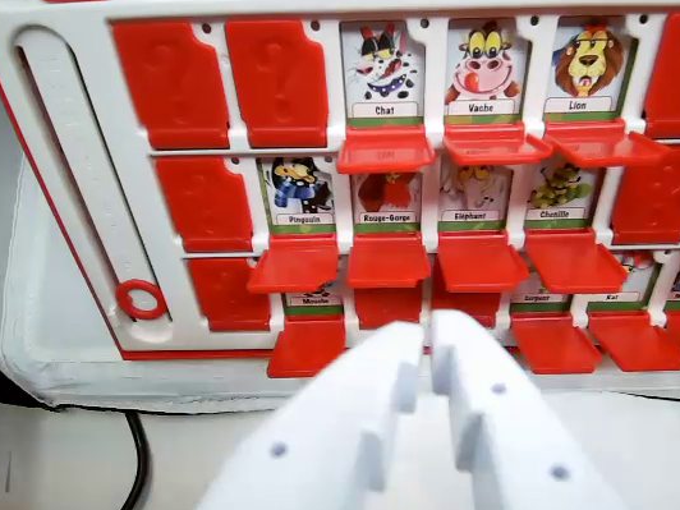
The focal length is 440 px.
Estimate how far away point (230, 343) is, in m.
0.192
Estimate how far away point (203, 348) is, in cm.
19.3
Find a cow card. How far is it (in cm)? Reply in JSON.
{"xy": [486, 55], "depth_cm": 13.7}
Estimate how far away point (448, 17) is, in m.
0.127
